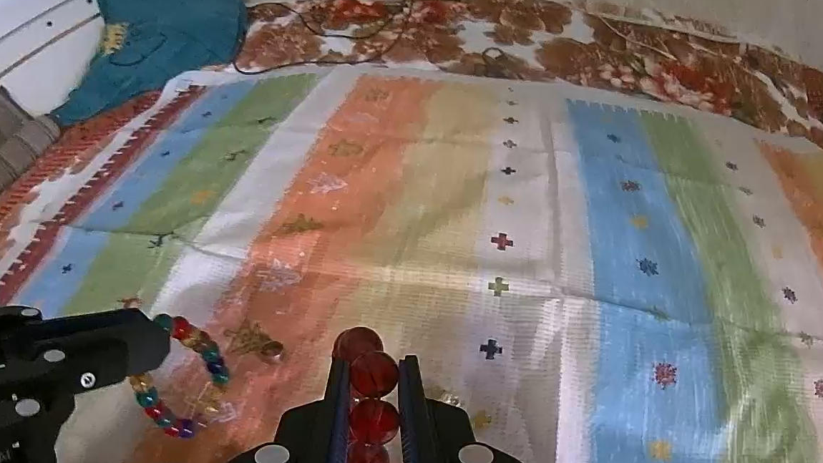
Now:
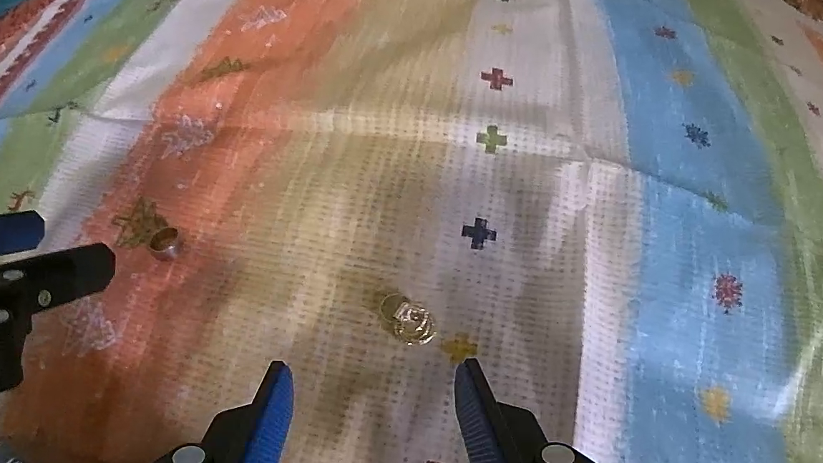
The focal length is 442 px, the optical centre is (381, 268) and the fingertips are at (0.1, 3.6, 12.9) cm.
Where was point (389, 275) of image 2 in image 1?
[433, 377]
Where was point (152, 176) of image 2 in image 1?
[253, 303]
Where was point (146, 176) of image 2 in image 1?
[248, 302]
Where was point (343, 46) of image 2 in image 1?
[391, 214]
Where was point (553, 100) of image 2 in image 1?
[541, 255]
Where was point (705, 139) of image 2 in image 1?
[654, 268]
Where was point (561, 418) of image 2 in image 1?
[546, 459]
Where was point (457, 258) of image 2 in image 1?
[477, 365]
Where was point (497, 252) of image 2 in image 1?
[503, 361]
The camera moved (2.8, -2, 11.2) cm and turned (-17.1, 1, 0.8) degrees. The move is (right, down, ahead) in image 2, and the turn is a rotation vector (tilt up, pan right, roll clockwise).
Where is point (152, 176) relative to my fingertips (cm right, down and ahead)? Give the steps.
Same point in image 1: (253, 303)
Lens distortion: too large to triangulate
Depth by eye ≈ 24.7 cm
Right of the camera ≈ -14.5 cm
Down from the camera ≈ -5.8 cm
From the fingertips = (right, down, depth) − fingertips = (-14.5, -5.8, 24.7) − (0.1, 3.6, 12.9) = (-14.6, -9.4, 11.8) cm
Is that point where the fingertips would close? no
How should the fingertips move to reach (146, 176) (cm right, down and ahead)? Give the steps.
Same point in image 1: (248, 302)
Lens distortion: too large to triangulate
Depth by eye ≈ 24.7 cm
Right of the camera ≈ -14.9 cm
Down from the camera ≈ -5.8 cm
From the fingertips = (right, down, depth) − fingertips = (-14.9, -5.8, 24.7) − (0.1, 3.6, 12.9) = (-15.0, -9.4, 11.8) cm
Is that point where the fingertips would close? no
